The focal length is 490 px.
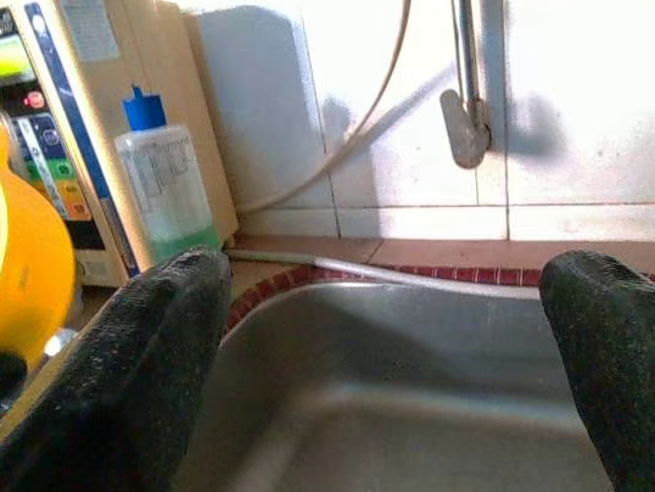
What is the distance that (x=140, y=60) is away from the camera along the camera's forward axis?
43.6 cm

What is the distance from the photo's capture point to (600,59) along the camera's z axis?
1.277 feet

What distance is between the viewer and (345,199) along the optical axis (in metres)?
0.537

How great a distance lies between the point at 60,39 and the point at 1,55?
3.05 inches

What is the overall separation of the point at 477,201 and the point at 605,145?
12.0cm

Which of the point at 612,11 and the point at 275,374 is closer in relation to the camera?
the point at 612,11

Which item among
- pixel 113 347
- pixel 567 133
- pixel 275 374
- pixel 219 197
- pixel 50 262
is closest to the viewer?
pixel 113 347

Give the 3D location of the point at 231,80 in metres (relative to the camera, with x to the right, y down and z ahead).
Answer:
(-0.104, -0.179, 0.533)

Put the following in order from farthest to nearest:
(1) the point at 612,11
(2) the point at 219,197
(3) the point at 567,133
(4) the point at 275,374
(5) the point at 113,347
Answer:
(2) the point at 219,197 > (4) the point at 275,374 > (3) the point at 567,133 > (1) the point at 612,11 > (5) the point at 113,347

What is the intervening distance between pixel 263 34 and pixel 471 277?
318 millimetres

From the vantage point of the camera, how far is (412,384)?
0.492 m

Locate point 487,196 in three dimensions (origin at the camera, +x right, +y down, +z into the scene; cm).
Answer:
(15.6, -4.8, 47.2)

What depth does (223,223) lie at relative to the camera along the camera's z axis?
559mm

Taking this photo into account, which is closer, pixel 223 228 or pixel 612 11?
pixel 612 11

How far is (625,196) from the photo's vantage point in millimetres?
423

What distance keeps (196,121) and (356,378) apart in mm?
312

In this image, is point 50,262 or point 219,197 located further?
point 219,197

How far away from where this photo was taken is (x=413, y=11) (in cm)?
43.0

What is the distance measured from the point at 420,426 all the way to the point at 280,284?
19.6 cm

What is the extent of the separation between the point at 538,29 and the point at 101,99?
0.363m

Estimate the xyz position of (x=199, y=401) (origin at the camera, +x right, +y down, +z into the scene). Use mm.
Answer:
(-21, 26, 83)

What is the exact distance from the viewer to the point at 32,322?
19.0cm

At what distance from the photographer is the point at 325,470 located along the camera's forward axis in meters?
0.462
